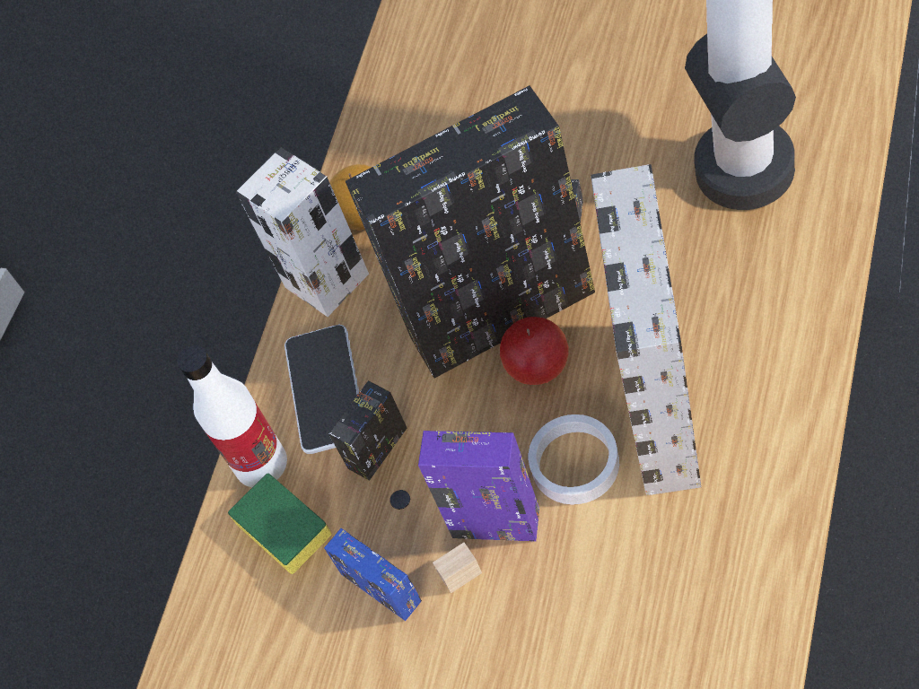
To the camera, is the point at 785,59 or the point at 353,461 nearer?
the point at 353,461

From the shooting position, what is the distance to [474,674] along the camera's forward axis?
1.597 meters

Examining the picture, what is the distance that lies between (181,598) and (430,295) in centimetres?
41.6

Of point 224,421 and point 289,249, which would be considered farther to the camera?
point 289,249

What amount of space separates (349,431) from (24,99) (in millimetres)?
1873

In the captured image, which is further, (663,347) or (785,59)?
(785,59)

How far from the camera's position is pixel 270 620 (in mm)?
1668

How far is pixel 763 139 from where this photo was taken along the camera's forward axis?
1.751 meters

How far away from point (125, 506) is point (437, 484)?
1303 mm

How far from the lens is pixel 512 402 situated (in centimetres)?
174.6

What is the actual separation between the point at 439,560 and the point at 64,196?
1742mm

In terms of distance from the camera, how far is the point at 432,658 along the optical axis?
161.4 centimetres

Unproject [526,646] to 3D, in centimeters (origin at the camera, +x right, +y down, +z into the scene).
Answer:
(6.7, 30.0, 160.2)

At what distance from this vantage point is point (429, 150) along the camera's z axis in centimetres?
155.6

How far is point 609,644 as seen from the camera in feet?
5.205

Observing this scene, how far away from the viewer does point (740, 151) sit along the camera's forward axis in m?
1.757

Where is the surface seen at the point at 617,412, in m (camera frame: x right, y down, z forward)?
(0.169, 0.072, 1.716)
